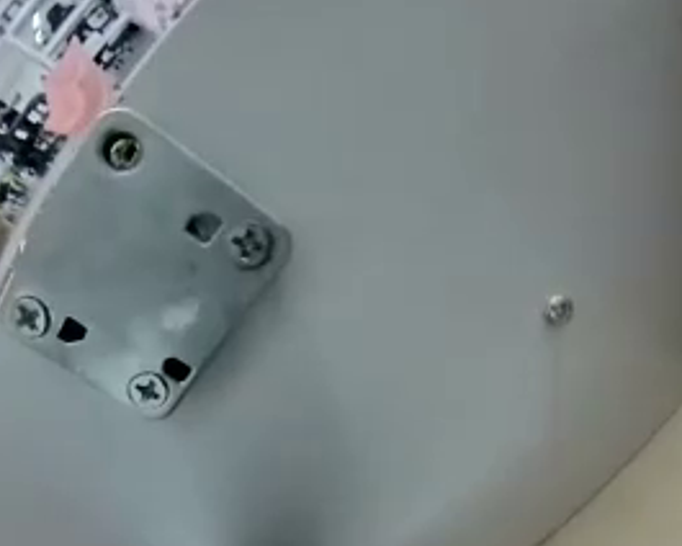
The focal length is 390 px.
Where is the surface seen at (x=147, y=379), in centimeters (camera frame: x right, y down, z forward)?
(-3.2, 1.7, 5.8)

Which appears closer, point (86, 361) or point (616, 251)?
point (86, 361)

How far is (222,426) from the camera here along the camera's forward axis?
6.6 cm

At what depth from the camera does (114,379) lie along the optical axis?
0.057 meters

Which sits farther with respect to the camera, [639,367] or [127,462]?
[639,367]

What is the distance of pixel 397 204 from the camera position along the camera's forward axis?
0.221 feet

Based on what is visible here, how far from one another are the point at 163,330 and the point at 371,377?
39mm

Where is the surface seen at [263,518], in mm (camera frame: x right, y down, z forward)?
(-16, 53, 72)

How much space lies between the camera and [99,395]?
5.9 cm

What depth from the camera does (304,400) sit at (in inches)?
2.74

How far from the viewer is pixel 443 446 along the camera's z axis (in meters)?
0.080

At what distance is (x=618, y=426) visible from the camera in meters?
0.095

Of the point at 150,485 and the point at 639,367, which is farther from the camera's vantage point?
the point at 639,367

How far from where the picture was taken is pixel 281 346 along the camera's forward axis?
0.219 feet

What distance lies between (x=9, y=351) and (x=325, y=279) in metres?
0.058

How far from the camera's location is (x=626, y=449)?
0.098m

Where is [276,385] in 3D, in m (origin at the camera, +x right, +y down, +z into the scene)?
(-0.011, 0.020, 0.068)

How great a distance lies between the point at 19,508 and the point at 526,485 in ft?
0.418

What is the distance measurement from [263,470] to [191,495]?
0.017 metres

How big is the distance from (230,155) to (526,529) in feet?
0.396

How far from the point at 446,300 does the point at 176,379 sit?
51mm
